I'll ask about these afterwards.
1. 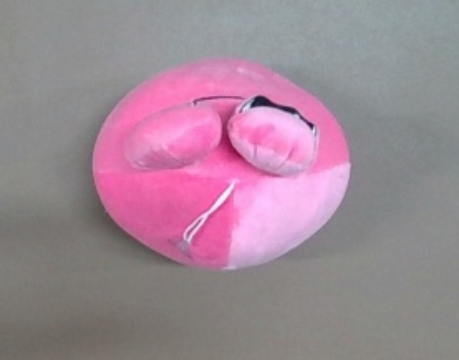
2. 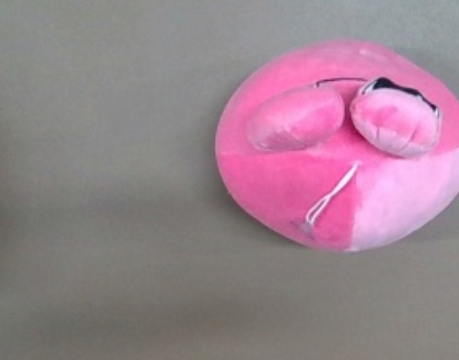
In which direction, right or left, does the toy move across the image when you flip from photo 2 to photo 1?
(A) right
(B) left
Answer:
B
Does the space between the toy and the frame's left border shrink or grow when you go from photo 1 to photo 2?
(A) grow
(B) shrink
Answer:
A
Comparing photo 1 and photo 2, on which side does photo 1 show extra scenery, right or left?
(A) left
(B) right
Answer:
B
